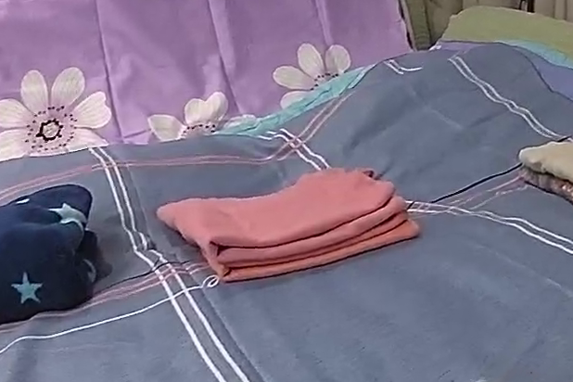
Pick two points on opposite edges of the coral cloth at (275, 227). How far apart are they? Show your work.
Physical size ≈ 19.3 cm
Endpoints: (196, 245), (403, 200)
Size in the image = √((403 − 196)² + (245 − 200)²) = 212 px
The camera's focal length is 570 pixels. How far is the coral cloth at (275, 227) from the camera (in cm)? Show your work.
Depth = focal length × physical size ÷ size in the image = 570 × 19.3 ÷ 212 = 51.9 cm
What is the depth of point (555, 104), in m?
0.790
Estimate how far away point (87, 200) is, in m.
0.630
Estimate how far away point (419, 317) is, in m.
0.409
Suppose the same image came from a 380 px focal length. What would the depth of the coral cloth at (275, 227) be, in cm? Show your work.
Depth = focal length × physical size ÷ size in the image = 380 × 19.3 ÷ 212 = 34.6 cm
